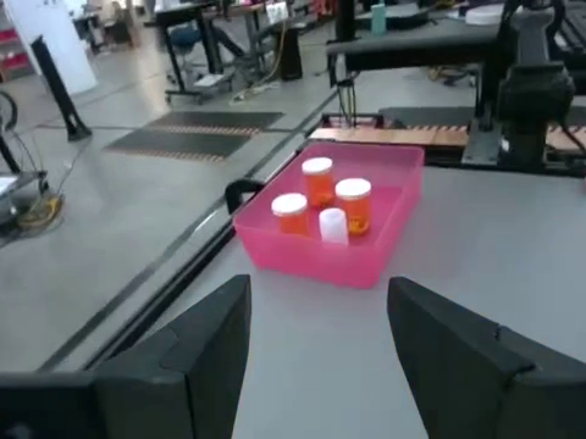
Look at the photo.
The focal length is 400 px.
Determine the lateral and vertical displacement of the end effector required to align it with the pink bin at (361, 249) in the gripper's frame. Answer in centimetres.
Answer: right: 6.8 cm and down: 11.1 cm
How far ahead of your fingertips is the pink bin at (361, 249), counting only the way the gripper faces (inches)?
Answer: 11.1 in
